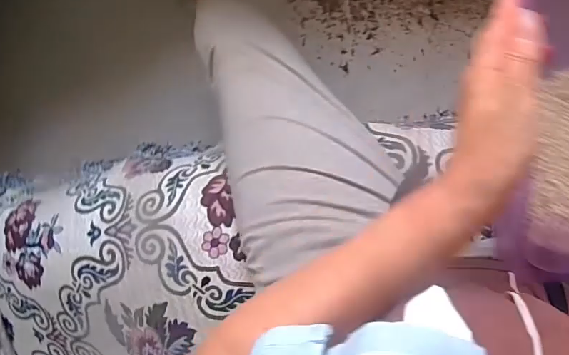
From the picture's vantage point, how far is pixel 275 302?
0.932 feet

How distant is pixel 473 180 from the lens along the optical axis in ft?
0.721

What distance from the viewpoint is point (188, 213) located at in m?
0.541

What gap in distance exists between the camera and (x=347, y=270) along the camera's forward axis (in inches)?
10.23

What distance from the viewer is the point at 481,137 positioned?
8.55 inches

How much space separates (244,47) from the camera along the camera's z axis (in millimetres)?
492

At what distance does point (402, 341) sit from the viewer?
0.177 metres
